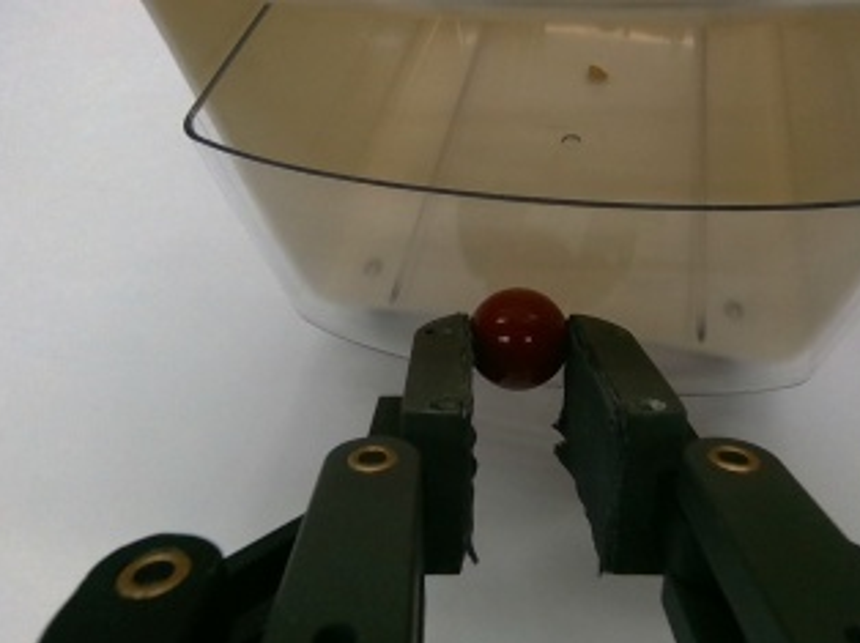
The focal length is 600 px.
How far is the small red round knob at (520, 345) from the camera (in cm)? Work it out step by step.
Actual size ≈ 1.7 cm
Opposite edges: (520, 288), (520, 389)
Size in pixels = 389 - 288 = 101 px
Distance from the camera = focal length × actual size / size in pixels = 600 × 1.7 / 101 = 10.1 cm
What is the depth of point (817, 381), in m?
0.15
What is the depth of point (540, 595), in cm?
13.2
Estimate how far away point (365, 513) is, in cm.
6.2
